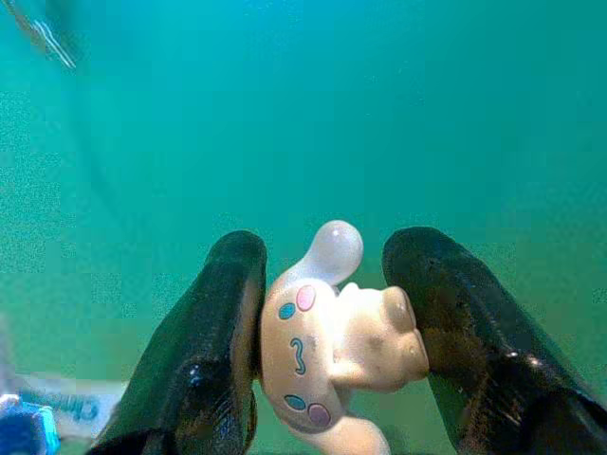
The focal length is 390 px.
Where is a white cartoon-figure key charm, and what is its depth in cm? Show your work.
Pixel: (332, 341)
Opposite edges: (265, 304), (420, 378)
Size in pixels = √((420 − 265)² + (378 − 304)²) = 172 px
Physical size ≈ 3.5 cm
Depth = focal length × physical size / size in pixels = 390 × 3.5 / 172 = 7.9 cm
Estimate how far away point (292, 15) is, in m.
0.117
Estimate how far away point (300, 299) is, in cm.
8.0
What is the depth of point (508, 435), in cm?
6.0
